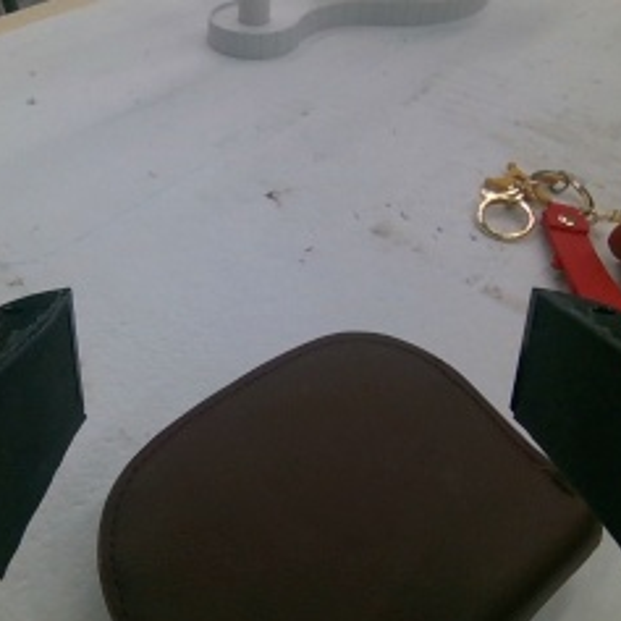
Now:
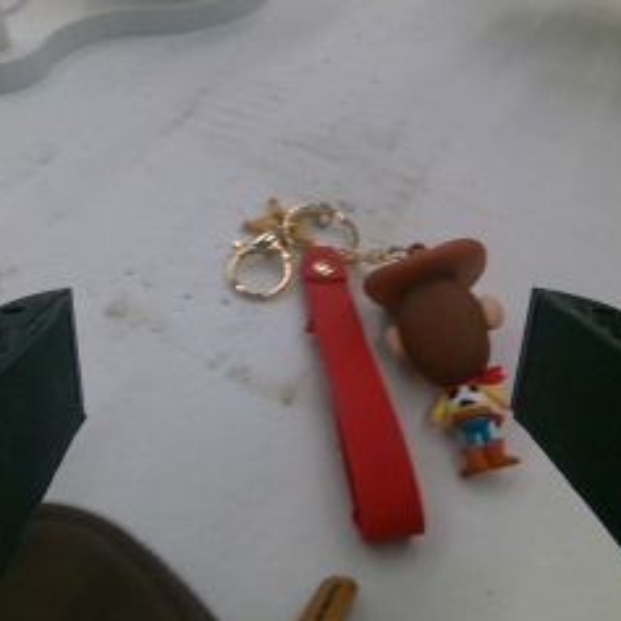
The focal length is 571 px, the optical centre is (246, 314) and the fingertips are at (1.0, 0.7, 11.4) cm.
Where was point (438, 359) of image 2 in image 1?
out of view
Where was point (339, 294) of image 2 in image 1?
[581, 242]
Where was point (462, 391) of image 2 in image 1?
out of view
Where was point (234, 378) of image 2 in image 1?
[488, 294]
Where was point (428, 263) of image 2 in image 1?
out of view
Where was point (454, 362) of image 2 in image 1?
out of view
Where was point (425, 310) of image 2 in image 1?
out of view
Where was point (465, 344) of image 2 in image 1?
out of view
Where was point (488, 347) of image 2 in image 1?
out of view
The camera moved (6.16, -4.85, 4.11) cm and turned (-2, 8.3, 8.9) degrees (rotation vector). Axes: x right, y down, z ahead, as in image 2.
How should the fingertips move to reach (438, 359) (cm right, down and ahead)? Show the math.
Match in image 1: out of view, so can't triangulate
Estimated depth ~ 17.0 cm
Right of the camera = (x - centre x) * depth / focal length = (438 - 246) * 17.0 / 571 = 5.7 cm
Down from the camera = (y - centre y) * depth / focal length = (359 - 314) * 17.0 / 571 = 1.3 cm
Offset = (right, down, depth) - fingertips = (5.7, 1.3, 17.0) - (1.0, 0.7, 11.4) = (4.7, 0.6, 5.6) cm
Would the fingertips close on that exact spot? no
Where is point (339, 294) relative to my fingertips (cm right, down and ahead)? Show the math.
Match in image 1: (581, 242)
Lens distortion: small
With the camera's turn undone = (581, 242) rotated by (2, -8.3, -8.9) degrees = (465, 186)
Disparity in x = 465 - 339 = 126 px
Pixels from centre = 465 - 246 = 219 px
Depth = (focal length * move right - pixels from centre * move ahead) / disparity = (571 * 6.16 - 219 * 4.11) / 126 = (3517.36 - 900.09) / 126 = 2617.27 / 126 = 20.8 cm
Right of the camera = (x - centre x) * depth / focal length = (339 - 246) * 20.8 / 571 = 3.4 cm
Down from the camera = (y - centre y) * depth / focal length = (294 - 314) * 20.8 / 571 = -0.7 cm
Offset = (right, down, depth) - fingertips = (3.4, -0.7, 20.8) - (1.0, 0.7, 11.4) = (2.4, -1.4, 9.4) cm
Would the fingertips close on that exact spot? no
